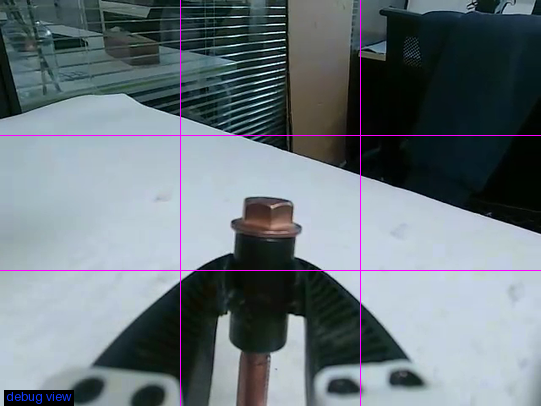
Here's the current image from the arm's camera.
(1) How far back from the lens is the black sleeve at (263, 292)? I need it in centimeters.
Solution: 12.1 centimetres
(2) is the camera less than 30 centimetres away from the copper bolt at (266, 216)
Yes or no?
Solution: yes
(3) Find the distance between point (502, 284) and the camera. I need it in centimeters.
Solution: 32.6 centimetres
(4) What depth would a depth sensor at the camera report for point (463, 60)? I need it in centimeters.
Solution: 44.9 centimetres
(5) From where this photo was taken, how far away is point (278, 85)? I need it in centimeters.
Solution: 126.6 centimetres
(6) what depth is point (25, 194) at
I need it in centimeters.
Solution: 39.0 centimetres
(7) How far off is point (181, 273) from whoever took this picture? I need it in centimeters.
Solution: 30.9 centimetres
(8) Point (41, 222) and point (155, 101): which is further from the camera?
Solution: point (155, 101)
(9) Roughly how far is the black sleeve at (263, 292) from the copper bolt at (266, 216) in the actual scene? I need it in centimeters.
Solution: 2.4 centimetres
